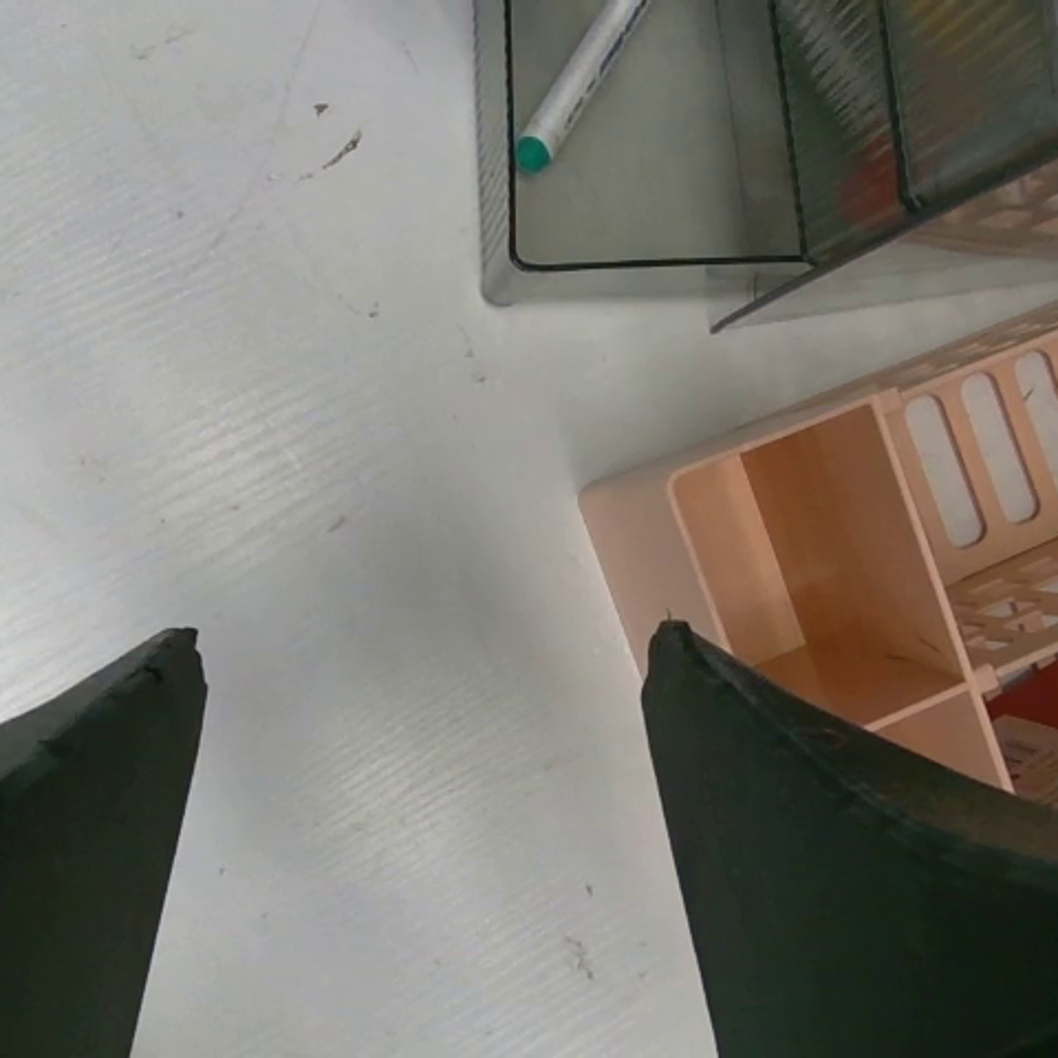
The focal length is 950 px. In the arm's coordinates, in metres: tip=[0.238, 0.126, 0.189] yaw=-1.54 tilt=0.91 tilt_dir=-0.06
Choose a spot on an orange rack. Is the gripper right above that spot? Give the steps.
Orange rack: at (862, 554)
Going straight down, the gripper lands at: (369, 599)
Offset right in the picture: about 0.145 m
Offset up in the picture: about 0.016 m
Picture right, in the arm's axes = (cos(yaw), sin(yaw)) = (cos(-1.54), sin(-1.54)) = (0.031, -1.000)
Picture up, in the arm's axes = (-sin(yaw), cos(yaw)) = (1.000, 0.031)
Move = offset right * picture right + offset up * picture up = 0.145 * (0.031, -1.000) + 0.016 * (1.000, 0.031) = (0.020, -0.145) m
Target = tip + move = (0.238, 0.126) + (0.020, -0.145) = (0.258, -0.019) m
Distance to move = sqrt(0.020^2 + (-0.145)^2) = 0.146 m
Lined up (within 0.02 m)? 0.146 >= 0.02, so no
